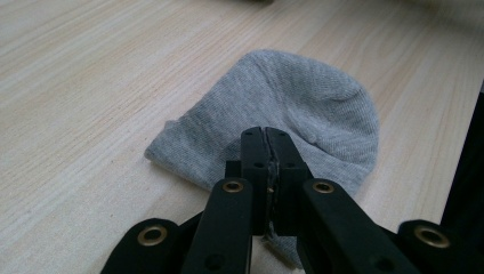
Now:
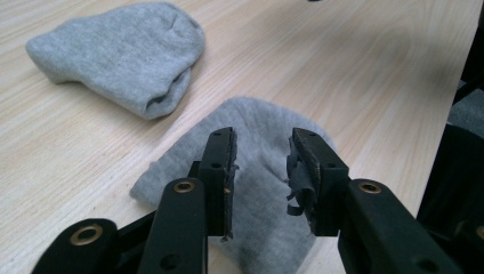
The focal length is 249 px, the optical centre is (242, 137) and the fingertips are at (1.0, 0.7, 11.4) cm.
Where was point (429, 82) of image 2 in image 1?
[465, 37]
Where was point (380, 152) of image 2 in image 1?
[413, 109]
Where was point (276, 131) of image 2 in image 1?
[303, 88]
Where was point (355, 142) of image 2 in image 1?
[386, 99]
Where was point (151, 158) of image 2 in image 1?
[169, 112]
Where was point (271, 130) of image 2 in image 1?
[297, 87]
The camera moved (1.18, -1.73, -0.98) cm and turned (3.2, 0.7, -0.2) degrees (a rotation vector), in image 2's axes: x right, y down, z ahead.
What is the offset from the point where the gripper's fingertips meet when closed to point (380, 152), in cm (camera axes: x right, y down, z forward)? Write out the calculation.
In image 1: (413, 109)
Lens distortion: small
With the camera's turn undone = (413, 109) rotated by (-3.2, -0.7, 0.2) degrees = (408, 124)
Parallax in x = 408 − 380 = 28 px
Pixels from centre = 408 − 242 = 166 px
Depth = (focal length × move right − pixels from centre × move ahead) / parallax = (249 × 1.18 − 166 × (-0.98)) / 28 = (293.82 − (-162.68)) / 28 = 456.5 / 28 = 16.3 cm
Right of the camera ≈ 9.2 cm
Down from the camera ≈ 1.0 cm
Offset = (right, down, depth) − fingertips = (9.2, 1.0, 16.3) − (1.0, 0.7, 11.4) = (8.2, 0.3, 4.9) cm
Is that point where the fingertips would close? no
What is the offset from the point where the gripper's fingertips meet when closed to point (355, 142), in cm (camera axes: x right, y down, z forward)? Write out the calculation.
In image 1: (386, 99)
Lens distortion: small
With the camera's turn undone = (386, 99) rotated by (-3.2, -0.7, 0.2) degrees = (381, 114)
Parallax in y = 114 − 142 = -28 px
Pixels from centre = 114 − 137 = -23 px
Depth = (focal length × move down − pixels from centre × move ahead) / parallax = (249 × (-1.73) − (-23) × (-0.98)) / (-28) = (-430.77 − 22.54) / (-28) = -453.31 / (-28) = 16.2 cm
Right of the camera = (x − centre x) × depth / focal length = (355 − 242) × 16.2 / 249 = 7.4 cm
Down from the camera = (y − centre y) × depth / focal length = (142 − 137) × 16.2 / 249 = 0.3 cm
Offset = (right, down, depth) − fingertips = (7.4, 0.3, 16.2) − (1.0, 0.7, 11.4) = (6.4, -0.4, 4.8) cm
Is that point where the fingertips would close? no
